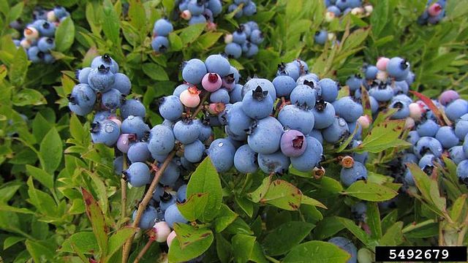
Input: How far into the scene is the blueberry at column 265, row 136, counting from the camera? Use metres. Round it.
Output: 0.16 metres
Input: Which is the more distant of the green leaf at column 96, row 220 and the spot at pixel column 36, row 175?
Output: the spot at pixel column 36, row 175
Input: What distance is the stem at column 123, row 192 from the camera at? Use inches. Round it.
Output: 7 inches
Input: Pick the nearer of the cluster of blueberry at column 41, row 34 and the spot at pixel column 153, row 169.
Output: the spot at pixel column 153, row 169
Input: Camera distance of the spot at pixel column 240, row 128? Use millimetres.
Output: 170 millimetres
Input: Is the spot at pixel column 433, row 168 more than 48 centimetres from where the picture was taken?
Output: no
